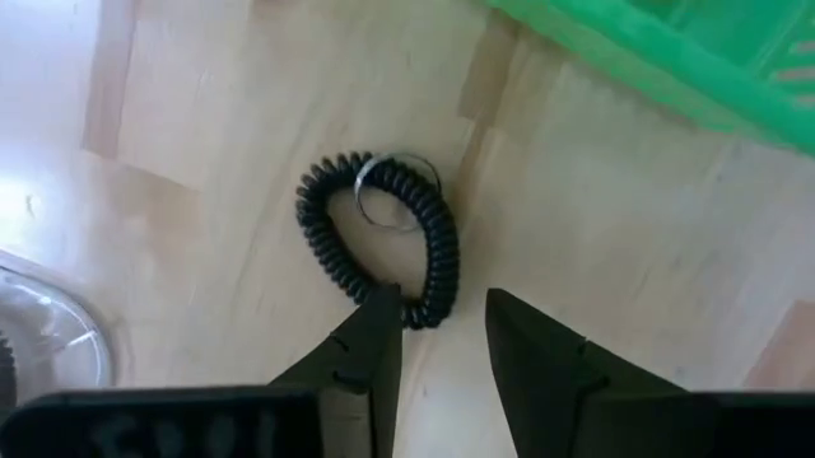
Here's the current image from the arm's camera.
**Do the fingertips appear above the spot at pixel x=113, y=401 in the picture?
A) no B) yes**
B

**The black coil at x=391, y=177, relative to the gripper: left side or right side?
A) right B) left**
B

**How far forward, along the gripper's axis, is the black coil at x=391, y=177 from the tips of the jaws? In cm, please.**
1.7 centimeters

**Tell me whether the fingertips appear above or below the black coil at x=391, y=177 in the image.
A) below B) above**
A

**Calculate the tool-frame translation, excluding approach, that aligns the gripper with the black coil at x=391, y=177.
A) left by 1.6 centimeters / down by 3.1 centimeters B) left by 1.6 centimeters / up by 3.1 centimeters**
B

